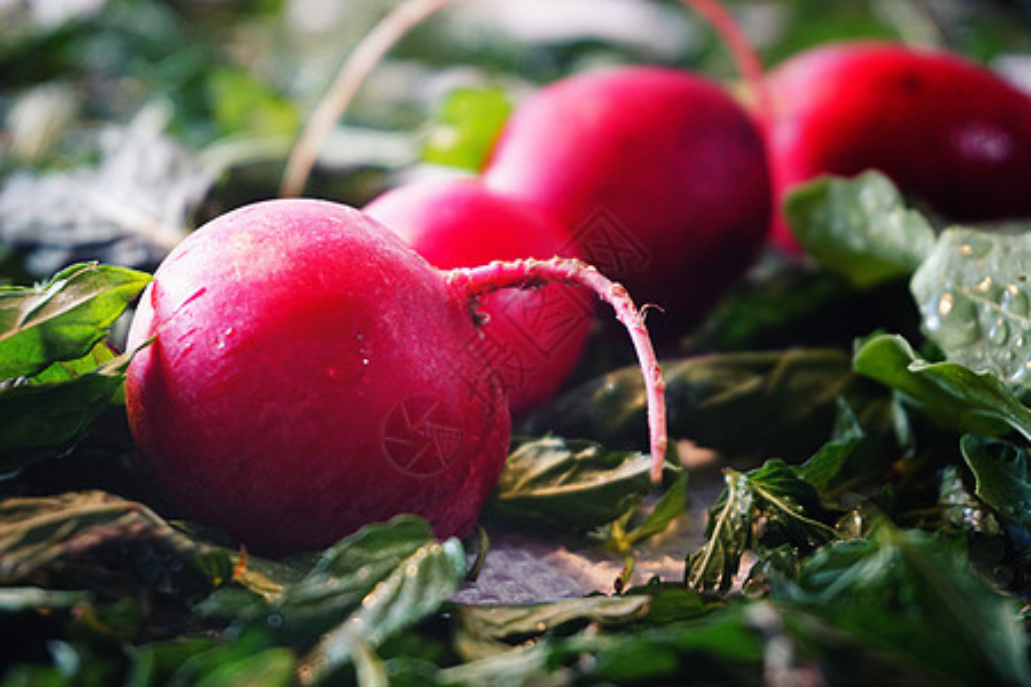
farther from viewpoint the green leaf at (715,404) vs the radish at (328,378)	green leaf
the green leaf at (715,404) width across (cm)	1.0
the radish at (328,378) grasp width (cm)	2.9
the radish at (328,378) span (cm)	4.5
